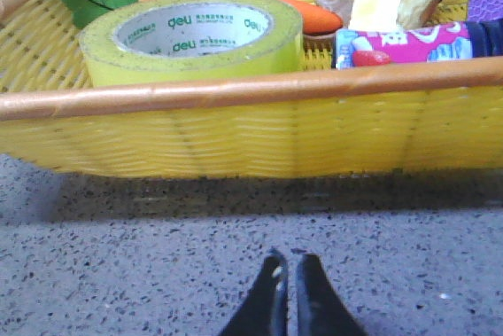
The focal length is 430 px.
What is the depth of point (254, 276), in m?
0.17
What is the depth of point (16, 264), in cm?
17.8
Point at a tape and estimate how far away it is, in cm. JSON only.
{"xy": [196, 37], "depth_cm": 26.5}
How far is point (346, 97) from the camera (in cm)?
14.1
